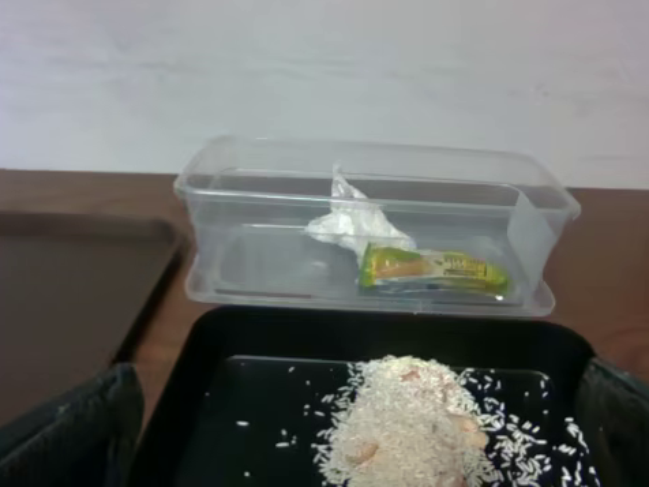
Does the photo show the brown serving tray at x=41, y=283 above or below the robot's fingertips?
above

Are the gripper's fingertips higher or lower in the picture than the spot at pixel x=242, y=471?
higher

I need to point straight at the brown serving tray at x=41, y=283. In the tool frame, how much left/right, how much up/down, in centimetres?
27.2 centimetres to the left and 12.3 centimetres down

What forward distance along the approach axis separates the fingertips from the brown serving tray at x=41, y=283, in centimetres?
26.0 centimetres

